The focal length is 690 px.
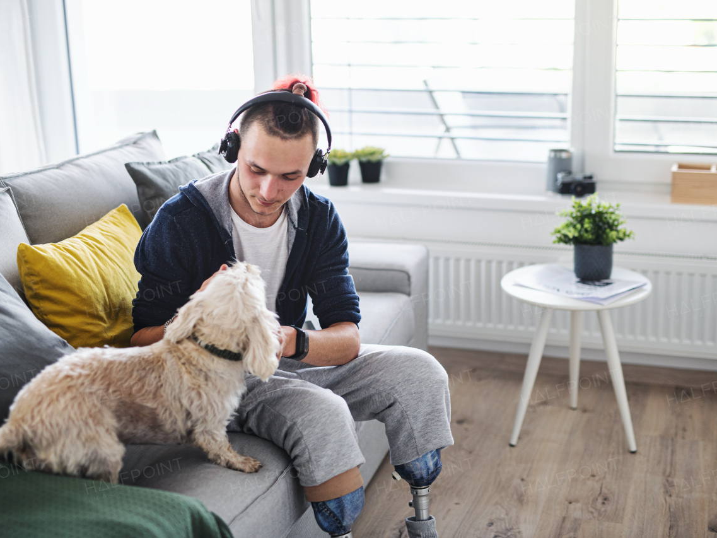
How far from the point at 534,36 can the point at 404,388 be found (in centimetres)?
178

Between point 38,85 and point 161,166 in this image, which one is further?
point 38,85

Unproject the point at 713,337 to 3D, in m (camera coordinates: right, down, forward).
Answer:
(1.29, 0.25, 2.47)

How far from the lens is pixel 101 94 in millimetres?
3103

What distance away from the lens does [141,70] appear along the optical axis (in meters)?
3.04

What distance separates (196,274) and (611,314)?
1.74 m

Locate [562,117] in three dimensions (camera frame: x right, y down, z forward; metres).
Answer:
(0.80, -0.59, 2.67)

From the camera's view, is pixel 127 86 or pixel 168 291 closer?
pixel 168 291

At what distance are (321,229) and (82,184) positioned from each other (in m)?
0.66

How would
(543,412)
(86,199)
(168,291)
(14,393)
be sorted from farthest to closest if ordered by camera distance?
(543,412) → (86,199) → (168,291) → (14,393)

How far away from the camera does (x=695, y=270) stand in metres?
2.42

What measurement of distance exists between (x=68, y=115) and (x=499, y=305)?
6.49ft

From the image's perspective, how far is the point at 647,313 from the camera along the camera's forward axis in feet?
8.25

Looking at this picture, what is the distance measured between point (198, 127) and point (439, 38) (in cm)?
112

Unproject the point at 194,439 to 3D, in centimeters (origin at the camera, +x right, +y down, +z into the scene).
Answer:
(-29, 30, 120)

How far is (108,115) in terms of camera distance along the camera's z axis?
3133mm

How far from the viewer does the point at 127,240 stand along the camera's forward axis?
1.63 m

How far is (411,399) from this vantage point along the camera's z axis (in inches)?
55.1

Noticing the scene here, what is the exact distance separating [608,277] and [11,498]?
5.70 feet

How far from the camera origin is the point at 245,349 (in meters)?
1.14

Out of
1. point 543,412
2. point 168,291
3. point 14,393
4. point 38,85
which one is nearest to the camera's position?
point 14,393

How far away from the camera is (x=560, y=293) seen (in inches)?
79.8

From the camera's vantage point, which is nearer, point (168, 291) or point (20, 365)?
point (20, 365)
